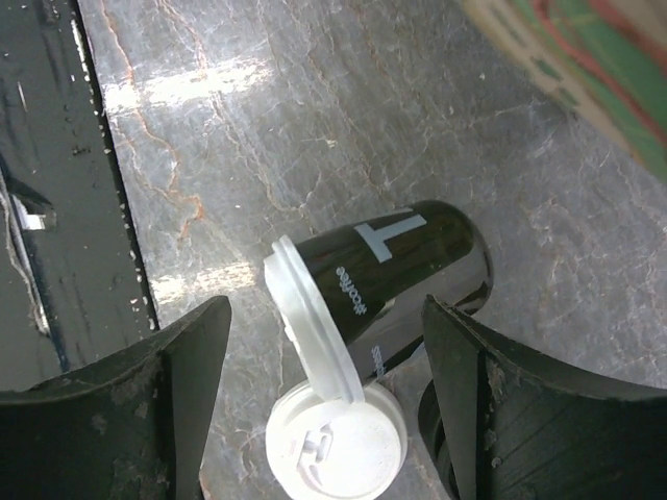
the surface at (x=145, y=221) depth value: 0.243m
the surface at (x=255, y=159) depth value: 0.240m
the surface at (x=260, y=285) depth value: 0.252m
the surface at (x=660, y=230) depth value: 0.258m
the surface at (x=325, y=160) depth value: 0.242m
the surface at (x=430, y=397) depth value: 0.257m
